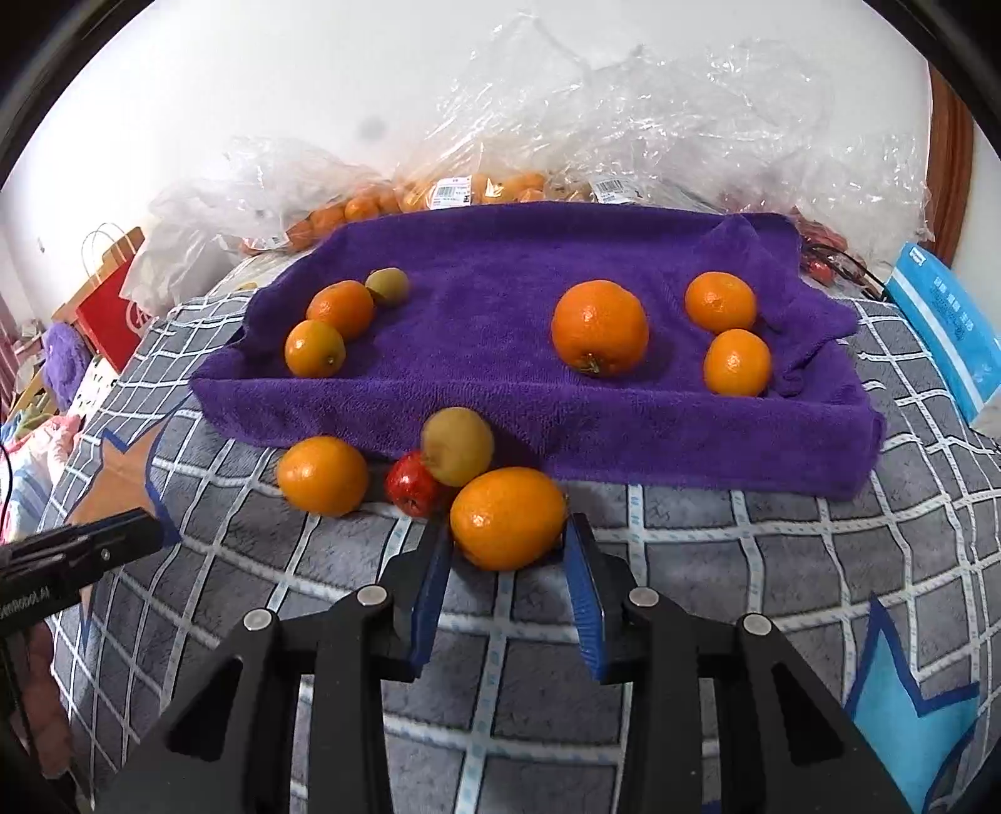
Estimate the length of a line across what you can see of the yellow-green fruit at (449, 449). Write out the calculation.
True size ≈ 2.5 cm
Endpoints: (424, 466), (487, 424)
Apparent size = √((487 − 424)² + (466 − 424)²) = 76 px
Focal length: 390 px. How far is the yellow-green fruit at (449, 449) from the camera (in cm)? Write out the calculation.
Depth = focal length × true size / apparent size = 390 × 2.5 / 76 = 12.8 cm
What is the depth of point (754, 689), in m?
0.05
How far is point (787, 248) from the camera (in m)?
0.22
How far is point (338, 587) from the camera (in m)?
0.12
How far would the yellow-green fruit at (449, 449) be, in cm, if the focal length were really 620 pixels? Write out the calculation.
Depth = focal length × true size / apparent size = 620 × 2.5 / 76 = 20.4 cm
